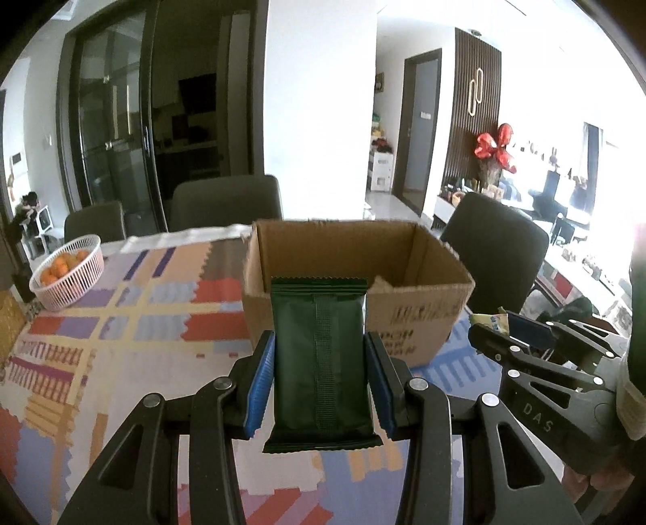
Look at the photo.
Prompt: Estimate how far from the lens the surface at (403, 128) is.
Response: 9.5ft.

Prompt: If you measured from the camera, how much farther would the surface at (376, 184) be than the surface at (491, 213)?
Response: 9.3ft.

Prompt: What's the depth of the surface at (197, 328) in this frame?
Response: 1.1ft.

